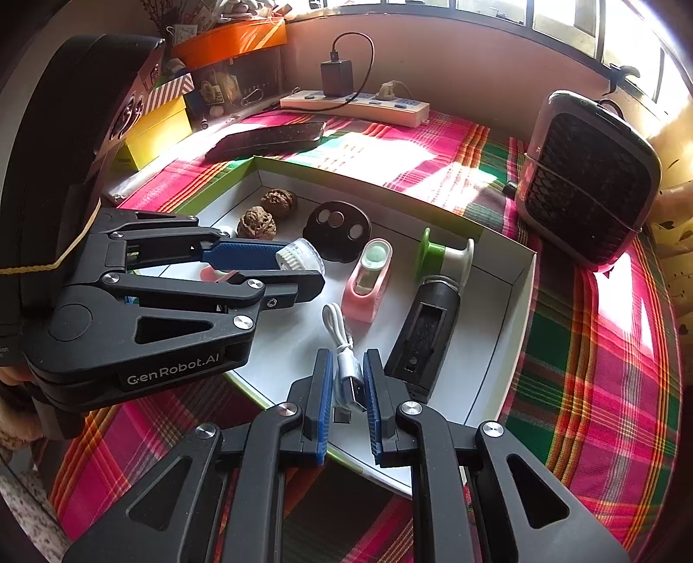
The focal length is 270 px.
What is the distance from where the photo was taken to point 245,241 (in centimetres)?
14.4

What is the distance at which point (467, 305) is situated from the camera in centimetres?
15.2

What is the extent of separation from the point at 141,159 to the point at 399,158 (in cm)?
44.4

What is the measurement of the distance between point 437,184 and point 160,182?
1.178ft

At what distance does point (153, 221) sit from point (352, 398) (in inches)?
5.45

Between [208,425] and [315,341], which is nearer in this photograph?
[208,425]

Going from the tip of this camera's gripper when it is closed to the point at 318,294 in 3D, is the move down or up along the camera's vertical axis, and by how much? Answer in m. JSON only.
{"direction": "up", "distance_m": 0.034}

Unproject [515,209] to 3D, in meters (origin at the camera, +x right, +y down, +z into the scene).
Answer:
(0.162, -0.077, 0.206)

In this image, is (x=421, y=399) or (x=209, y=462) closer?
(x=209, y=462)

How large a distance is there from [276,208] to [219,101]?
1.595 feet

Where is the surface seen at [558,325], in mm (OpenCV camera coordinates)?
(149, 24, 140)

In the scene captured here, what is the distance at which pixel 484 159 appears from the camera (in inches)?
10.54

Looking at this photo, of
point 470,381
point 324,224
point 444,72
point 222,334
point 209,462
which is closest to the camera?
point 209,462

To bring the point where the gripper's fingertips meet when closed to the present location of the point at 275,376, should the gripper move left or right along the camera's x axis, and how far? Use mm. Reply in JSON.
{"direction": "left", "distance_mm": 38}

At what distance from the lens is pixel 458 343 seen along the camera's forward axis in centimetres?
13.9

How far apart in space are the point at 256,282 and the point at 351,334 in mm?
61

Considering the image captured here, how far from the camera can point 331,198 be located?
0.200 m

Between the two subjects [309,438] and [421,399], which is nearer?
[309,438]

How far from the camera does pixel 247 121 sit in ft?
1.272

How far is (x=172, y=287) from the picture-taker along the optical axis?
83 millimetres

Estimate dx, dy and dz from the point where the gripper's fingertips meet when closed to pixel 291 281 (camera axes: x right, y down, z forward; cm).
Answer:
(-2.8, -4.1, 0.2)

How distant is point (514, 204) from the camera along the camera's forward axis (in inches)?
8.34

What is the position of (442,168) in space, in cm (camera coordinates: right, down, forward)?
(10.3, -12.9, 24.8)

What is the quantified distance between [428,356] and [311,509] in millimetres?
95

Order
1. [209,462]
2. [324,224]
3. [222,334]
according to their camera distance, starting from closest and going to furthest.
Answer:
[209,462], [222,334], [324,224]

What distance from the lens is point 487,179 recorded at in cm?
23.7

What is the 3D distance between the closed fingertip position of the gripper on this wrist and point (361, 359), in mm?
11
